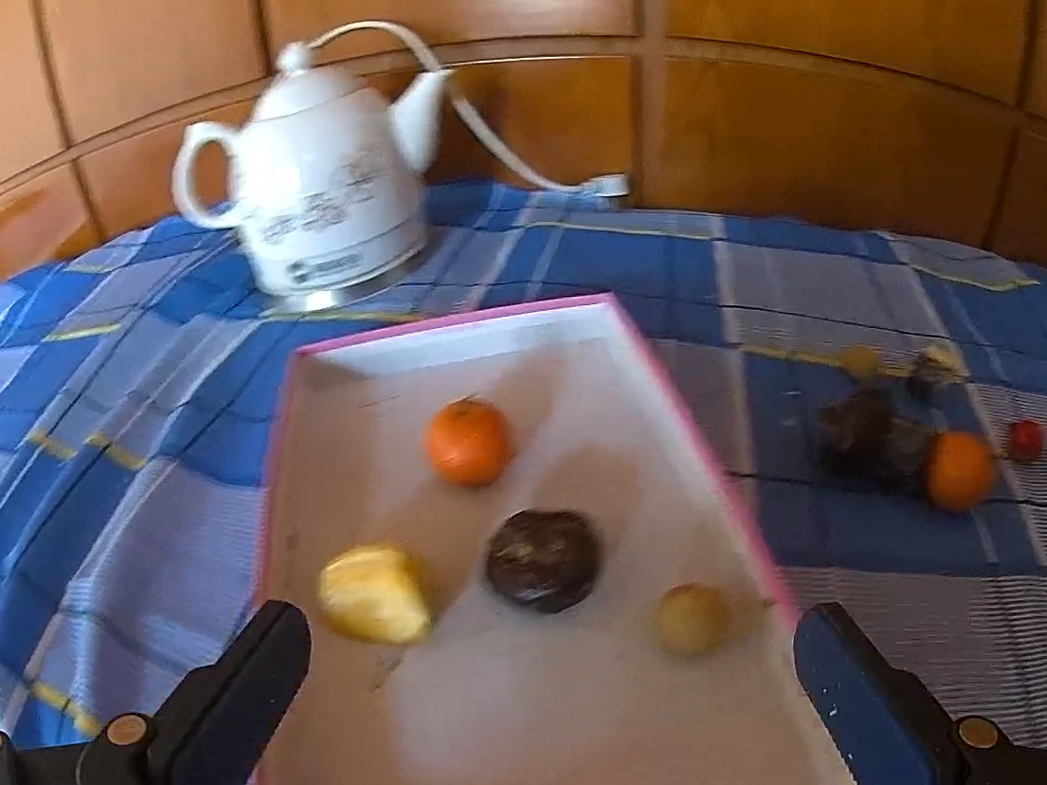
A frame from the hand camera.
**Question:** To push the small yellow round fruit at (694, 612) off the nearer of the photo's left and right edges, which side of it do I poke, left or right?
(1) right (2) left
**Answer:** 2

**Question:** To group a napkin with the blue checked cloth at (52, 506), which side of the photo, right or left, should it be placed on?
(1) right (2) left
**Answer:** 2

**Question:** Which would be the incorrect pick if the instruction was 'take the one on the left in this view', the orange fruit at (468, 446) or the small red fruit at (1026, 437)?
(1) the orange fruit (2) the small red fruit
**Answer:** 2

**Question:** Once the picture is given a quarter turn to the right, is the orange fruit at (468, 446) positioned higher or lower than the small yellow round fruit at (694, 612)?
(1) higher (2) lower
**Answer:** 1

